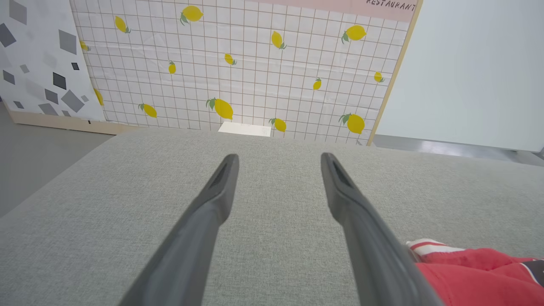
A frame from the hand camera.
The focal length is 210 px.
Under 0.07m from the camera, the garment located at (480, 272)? nope
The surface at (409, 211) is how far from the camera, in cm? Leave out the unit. 26.5
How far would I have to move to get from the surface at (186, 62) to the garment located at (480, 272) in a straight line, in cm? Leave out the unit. 94.6
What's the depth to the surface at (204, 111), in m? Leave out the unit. 0.933
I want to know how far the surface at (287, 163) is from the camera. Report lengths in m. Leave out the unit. 0.340
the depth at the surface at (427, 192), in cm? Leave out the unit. 30.4
